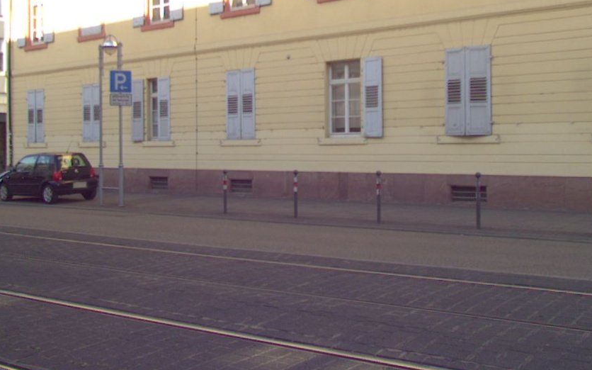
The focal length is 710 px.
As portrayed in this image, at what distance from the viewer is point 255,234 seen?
13.0 meters

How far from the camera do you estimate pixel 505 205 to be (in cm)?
1635

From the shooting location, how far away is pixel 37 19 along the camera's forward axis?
26858 millimetres

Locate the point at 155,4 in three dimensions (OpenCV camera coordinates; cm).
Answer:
(-480, -598, 2353)

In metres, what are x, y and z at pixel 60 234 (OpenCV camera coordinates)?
(-4.12, 0.84, 12.19)

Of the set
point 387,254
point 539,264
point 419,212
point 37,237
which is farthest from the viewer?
point 419,212

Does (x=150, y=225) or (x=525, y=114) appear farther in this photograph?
(x=525, y=114)

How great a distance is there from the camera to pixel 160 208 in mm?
18568

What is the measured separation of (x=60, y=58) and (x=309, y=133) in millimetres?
11701

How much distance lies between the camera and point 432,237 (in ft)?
40.1

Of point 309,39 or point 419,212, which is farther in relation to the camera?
point 309,39

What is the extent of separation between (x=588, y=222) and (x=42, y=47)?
67.9 feet

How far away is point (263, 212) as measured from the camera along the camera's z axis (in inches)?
664

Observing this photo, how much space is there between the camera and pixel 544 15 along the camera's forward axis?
15.7 metres

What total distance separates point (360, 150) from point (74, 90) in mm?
12314

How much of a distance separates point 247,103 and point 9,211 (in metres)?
7.27

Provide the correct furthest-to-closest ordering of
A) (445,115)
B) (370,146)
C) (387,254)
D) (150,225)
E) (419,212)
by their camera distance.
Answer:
(370,146) > (445,115) > (419,212) > (150,225) > (387,254)

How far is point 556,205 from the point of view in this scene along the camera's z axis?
1576cm

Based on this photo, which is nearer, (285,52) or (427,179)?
(427,179)

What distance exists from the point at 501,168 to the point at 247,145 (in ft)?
24.5

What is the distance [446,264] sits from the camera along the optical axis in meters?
9.25

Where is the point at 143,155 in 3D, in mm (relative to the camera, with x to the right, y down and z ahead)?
(-5136, -949, 23387)

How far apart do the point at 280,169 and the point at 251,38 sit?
3.84 meters
